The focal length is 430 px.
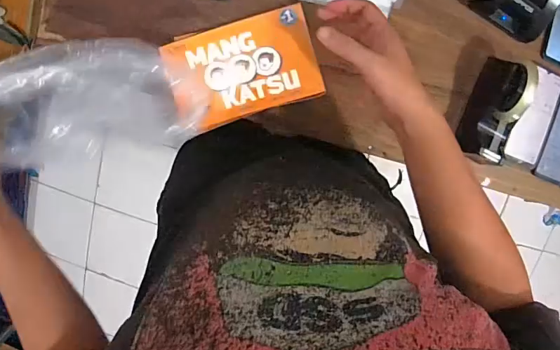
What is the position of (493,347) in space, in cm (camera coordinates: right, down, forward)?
(13.0, 10.8, 22.7)

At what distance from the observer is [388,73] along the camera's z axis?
1.291ft

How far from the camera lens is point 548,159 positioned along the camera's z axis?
650 millimetres

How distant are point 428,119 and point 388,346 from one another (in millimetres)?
238

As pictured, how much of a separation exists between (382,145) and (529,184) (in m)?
0.286

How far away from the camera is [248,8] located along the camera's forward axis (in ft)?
1.945

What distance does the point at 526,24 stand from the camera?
0.548m

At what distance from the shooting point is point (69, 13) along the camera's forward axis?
585mm

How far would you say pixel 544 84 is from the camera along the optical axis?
615mm

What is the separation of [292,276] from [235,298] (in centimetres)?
4.1

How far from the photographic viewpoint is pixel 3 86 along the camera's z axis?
0.390 metres

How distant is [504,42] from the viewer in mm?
589

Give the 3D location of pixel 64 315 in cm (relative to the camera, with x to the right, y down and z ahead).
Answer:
(-21.9, 14.8, 38.9)

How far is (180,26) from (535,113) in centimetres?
59.1

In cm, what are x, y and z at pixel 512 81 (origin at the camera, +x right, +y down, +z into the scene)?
(33.3, -12.8, 54.3)

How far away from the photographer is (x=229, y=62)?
1.596 feet

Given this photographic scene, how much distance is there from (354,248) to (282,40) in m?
0.278
